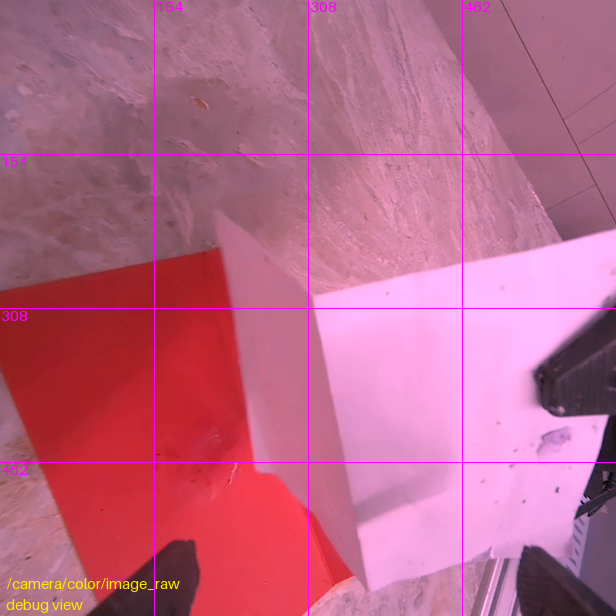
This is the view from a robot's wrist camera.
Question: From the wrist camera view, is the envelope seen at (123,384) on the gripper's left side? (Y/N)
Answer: Y

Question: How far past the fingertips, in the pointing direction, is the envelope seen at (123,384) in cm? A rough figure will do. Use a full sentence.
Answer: The forward distance from the fingertips along the gripper's axis to the envelope seen at (123,384) is 11 cm.

